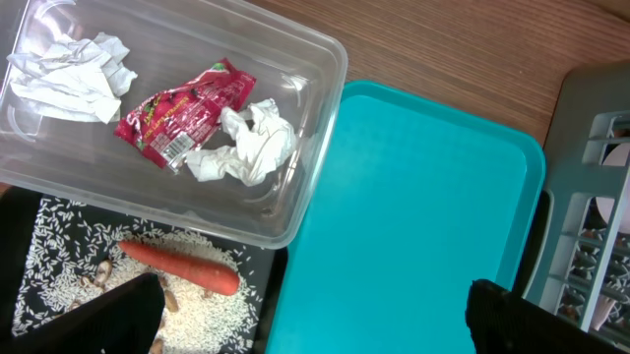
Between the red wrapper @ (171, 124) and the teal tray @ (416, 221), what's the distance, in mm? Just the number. 304
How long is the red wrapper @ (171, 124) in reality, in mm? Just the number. 123
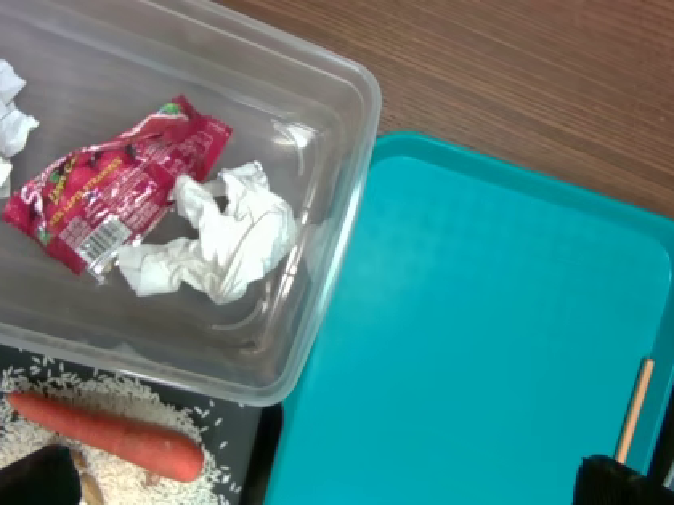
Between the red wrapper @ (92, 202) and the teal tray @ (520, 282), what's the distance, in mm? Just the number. 309
